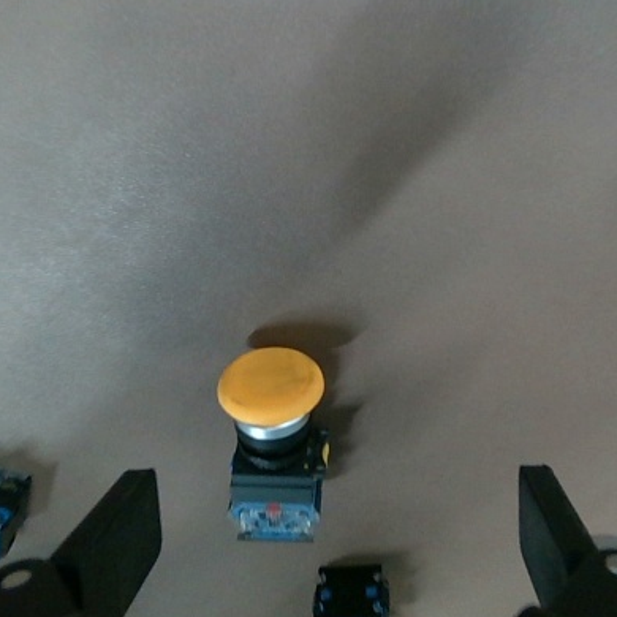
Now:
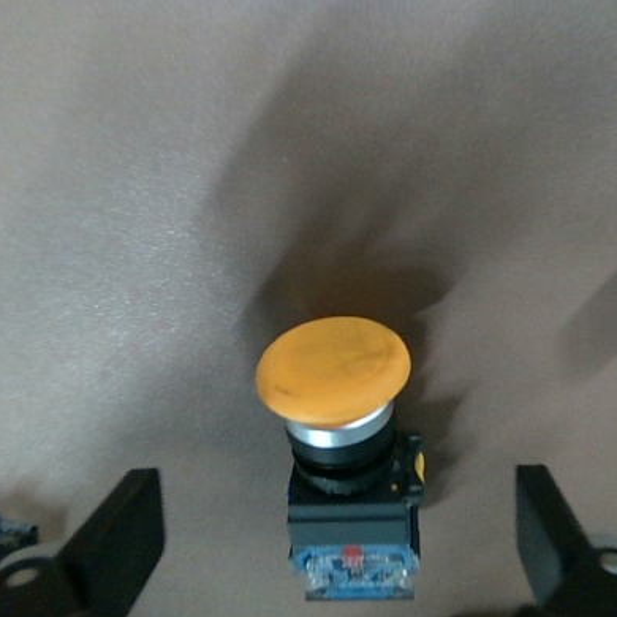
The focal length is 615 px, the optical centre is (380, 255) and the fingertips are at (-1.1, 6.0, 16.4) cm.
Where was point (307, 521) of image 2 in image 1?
[244, 485]
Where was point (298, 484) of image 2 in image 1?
[239, 461]
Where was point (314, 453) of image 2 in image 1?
[252, 441]
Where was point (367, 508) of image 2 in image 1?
[286, 479]
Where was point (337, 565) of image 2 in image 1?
[262, 516]
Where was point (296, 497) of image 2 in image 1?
[238, 469]
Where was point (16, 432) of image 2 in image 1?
[24, 407]
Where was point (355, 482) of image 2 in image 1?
[280, 462]
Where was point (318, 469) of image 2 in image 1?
[255, 452]
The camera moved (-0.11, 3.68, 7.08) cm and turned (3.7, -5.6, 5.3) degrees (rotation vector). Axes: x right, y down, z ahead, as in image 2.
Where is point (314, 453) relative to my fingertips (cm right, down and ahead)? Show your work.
In image 1: (252, 441)
Lens distortion: small
Without the rotation = (252, 441) rotated by (-3.7, 5.6, -5.3) degrees = (331, 491)
Disparity in y = 491 − 453 = 38 px
Pixels from centre = 491 − 255 = 236 px
Depth = (focal length × move down − pixels from centre × move ahead) ÷ disparity = (615 × 3.68 − 236 × 7.08) ÷ 38 = (2263.2 − 1670.88) ÷ 38 = 592.32 ÷ 38 = 15.6 cm
Right of the camera = (x − centre x) × depth ÷ focal length = (314 − 380) × 15.6 ÷ 615 = -1.7 cm
Down from the camera = (y − centre y) × depth ÷ focal length = (453 − 255) × 15.6 ÷ 615 = 5.0 cm
Offset = (right, down, depth) − fingertips = (-1.7, 5.0, 15.6) − (-1.1, 6.0, 16.4) = (-0.6, -1.0, -0.8) cm
Between the fingers? maybe
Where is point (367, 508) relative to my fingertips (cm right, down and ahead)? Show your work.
In image 1: (286, 479)
Lens distortion: small
Without the rotation = (286, 479) rotated by (-3.7, 5.6, -5.3) degrees = (368, 528)
Disparity in y = 528 − 508 = 20 px
Pixels from centre = 528 − 255 = 273 px
Depth = (focal length × move down − pixels from centre × move ahead) ÷ disparity = (615 × 3.68 − 273 × 7.08) ÷ 20 = (2263.2 − 1932.84) ÷ 20 = 330.36 ÷ 20 = 16.5 cm
Right of the camera = (x − centre x) × depth ÷ focal length = (367 − 380) × 16.5 ÷ 615 = -0.3 cm
Down from the camera = (y − centre y) × depth ÷ focal length = (508 − 255) × 16.5 ÷ 615 = 6.8 cm
Offset = (right, down, depth) − fingertips = (-0.3, 6.8, 16.5) − (-1.1, 6.0, 16.4) = (0.8, 0.8, 0.1) cm
Between the fingers? yes
